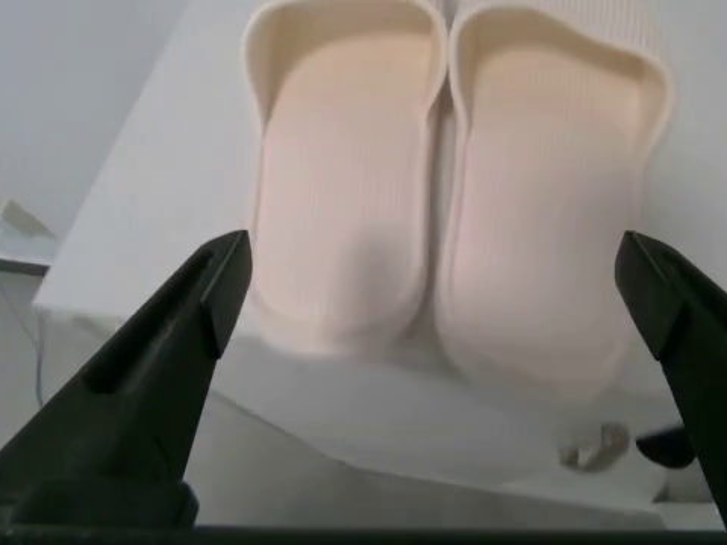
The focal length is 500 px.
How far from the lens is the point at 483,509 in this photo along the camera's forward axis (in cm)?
81.9

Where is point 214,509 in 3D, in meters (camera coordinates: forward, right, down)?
(0.909, -0.266, 0.425)

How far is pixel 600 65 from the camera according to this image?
10.17 inches

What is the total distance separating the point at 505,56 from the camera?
27.0 centimetres

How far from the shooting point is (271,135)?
0.26 metres

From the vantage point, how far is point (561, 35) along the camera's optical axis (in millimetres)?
271

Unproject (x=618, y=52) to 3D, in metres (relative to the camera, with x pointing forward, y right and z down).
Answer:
(0.261, 0.140, -0.122)

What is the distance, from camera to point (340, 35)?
0.944ft

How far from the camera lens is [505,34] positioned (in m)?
0.28

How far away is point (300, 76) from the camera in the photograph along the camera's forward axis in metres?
0.28

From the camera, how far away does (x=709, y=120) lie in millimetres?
233

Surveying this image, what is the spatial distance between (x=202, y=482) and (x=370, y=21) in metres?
0.88

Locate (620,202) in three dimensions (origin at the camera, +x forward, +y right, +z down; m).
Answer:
(0.211, 0.114, -0.031)

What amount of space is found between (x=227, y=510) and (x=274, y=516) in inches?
3.36
